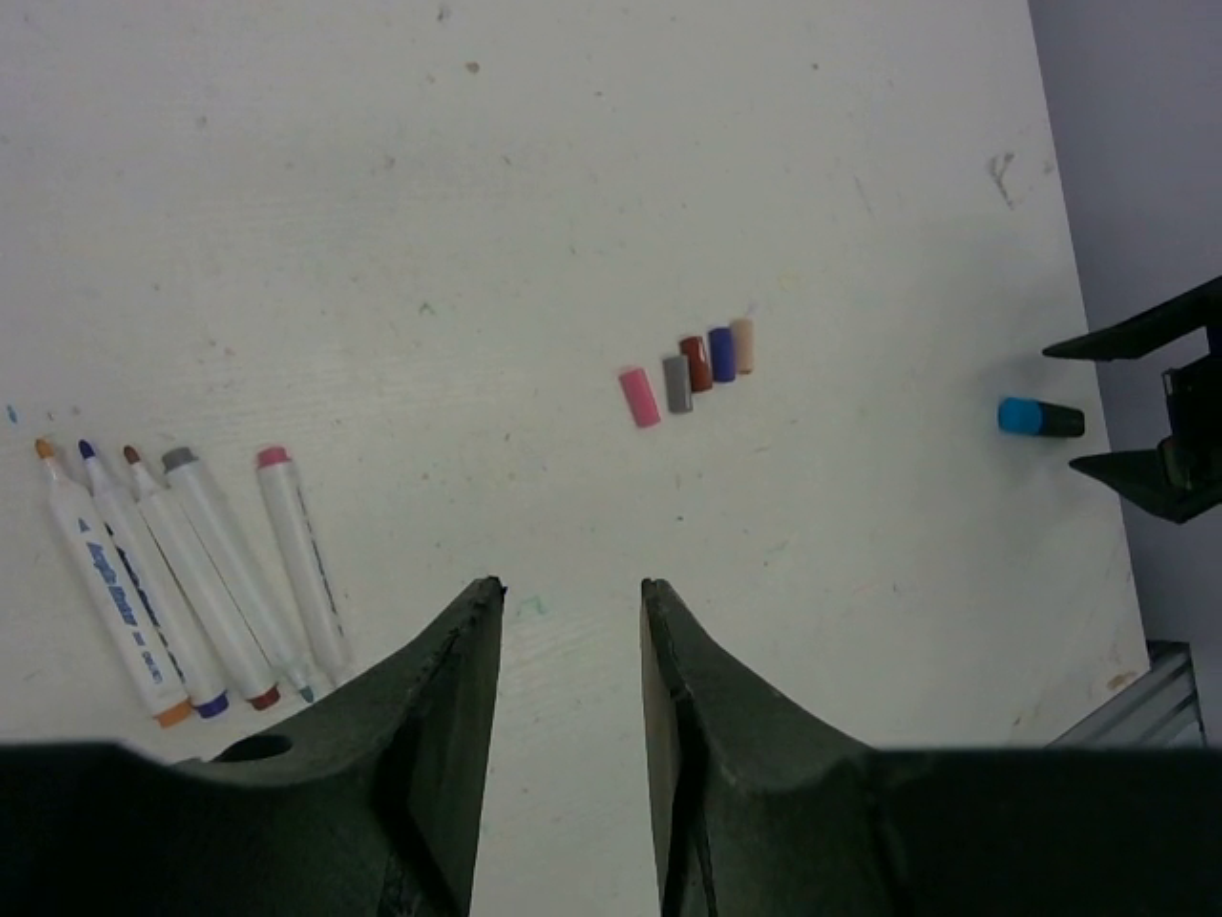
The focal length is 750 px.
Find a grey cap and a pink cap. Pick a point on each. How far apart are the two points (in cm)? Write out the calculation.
Grey cap: pixel (180, 457), depth ~ 28.0 cm
Pink cap: pixel (634, 383), depth ~ 39.0 cm
Offset in the image plane ~ 17.9 cm
Depth offset = 39.0 - 28.0 = 11.0 cm
Total distance = sqrt(offset in the image plane**2 + depth offset**2) = sqrt(17.9**2 + 11.0**2) = 21.0 cm
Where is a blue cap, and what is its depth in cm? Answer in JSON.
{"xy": [218, 705], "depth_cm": 28.0}
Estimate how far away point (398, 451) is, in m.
0.330
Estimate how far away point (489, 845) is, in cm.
33.8
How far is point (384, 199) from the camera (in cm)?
33.4
